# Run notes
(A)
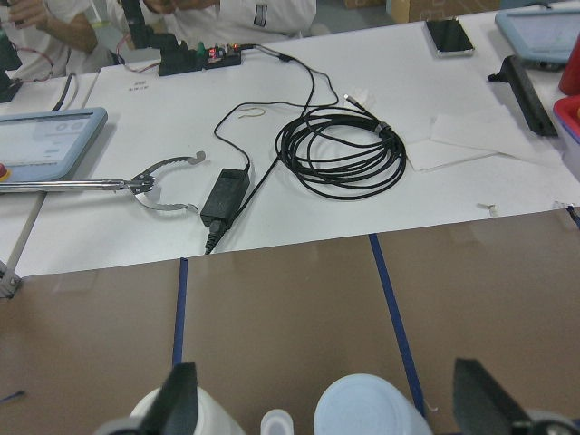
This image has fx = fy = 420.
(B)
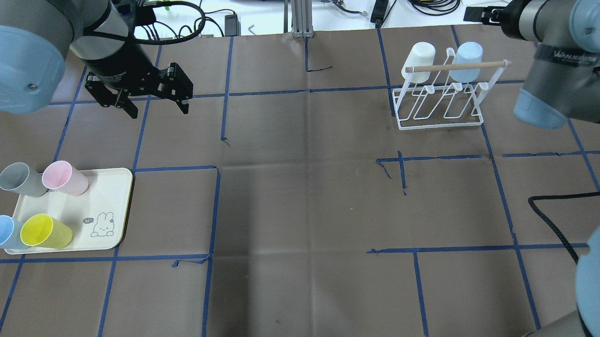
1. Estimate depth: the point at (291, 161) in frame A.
727 millimeters
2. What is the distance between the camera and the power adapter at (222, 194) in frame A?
663 millimeters
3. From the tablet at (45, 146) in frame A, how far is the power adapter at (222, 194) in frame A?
398 millimeters
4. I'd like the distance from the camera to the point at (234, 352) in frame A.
443 millimeters
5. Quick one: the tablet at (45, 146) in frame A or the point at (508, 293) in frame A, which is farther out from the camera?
the tablet at (45, 146) in frame A
